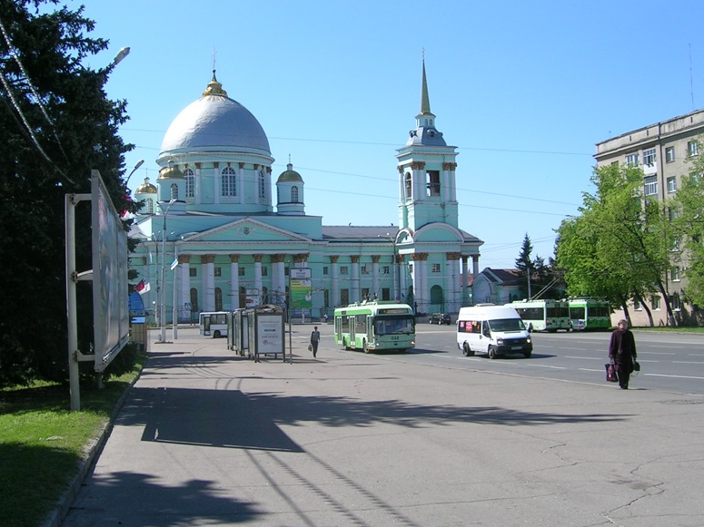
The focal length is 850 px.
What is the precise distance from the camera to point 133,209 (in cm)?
2897

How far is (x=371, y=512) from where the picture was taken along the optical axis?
7899mm

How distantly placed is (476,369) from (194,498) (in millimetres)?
20442

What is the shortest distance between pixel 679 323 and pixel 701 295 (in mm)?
10369

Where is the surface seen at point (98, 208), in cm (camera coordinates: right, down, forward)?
(-417, -91, 1395)

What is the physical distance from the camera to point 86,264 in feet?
66.6

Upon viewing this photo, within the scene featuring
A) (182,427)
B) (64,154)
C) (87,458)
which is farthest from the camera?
(64,154)

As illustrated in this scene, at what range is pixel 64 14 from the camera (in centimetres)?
2018

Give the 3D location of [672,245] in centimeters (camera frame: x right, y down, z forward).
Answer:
(2442, -138, 6491)

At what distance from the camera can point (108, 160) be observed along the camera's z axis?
21875 mm

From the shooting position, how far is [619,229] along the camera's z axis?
216 ft

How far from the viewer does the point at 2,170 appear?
18419 mm

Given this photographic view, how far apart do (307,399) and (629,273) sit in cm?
5073

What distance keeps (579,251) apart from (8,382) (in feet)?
181

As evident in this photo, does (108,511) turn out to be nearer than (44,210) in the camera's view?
Yes

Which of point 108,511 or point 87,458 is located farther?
point 87,458

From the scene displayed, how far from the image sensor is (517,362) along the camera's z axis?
31976 mm

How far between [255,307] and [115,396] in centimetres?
1931

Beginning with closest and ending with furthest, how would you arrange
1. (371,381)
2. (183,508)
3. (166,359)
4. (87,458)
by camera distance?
(183,508), (87,458), (371,381), (166,359)

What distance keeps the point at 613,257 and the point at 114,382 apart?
163 feet

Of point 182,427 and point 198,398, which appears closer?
point 182,427

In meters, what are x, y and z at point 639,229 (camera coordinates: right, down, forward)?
(22.60, -2.64, 67.10)

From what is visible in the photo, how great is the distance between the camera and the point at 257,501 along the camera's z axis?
8.67 meters
